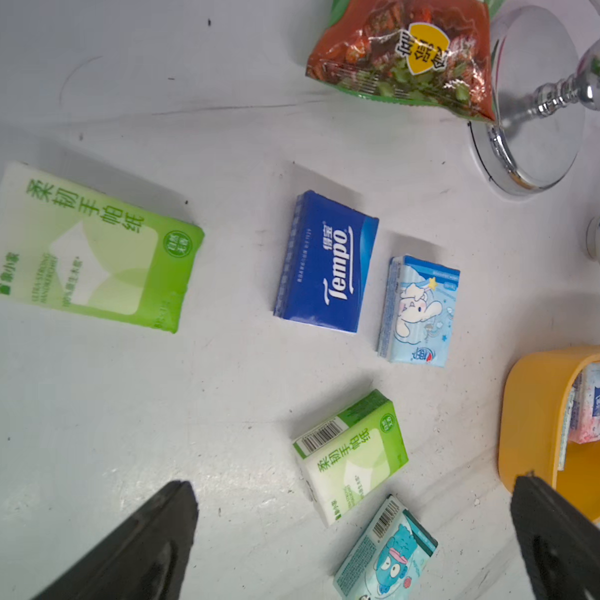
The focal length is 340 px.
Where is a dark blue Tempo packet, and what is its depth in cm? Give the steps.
Pixel: (332, 234)
Endpoints: (286, 252), (368, 269)
Span in the image = sqrt((368 - 286)**2 + (269 - 252)**2) = 84 px
Physical span ~ 5.3 cm
Depth = focal length * physical span / span in the image = 340 * 5.3 / 84 = 21.5 cm
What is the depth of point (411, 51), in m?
0.197
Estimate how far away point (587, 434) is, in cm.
32.1
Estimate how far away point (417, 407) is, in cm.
29.0
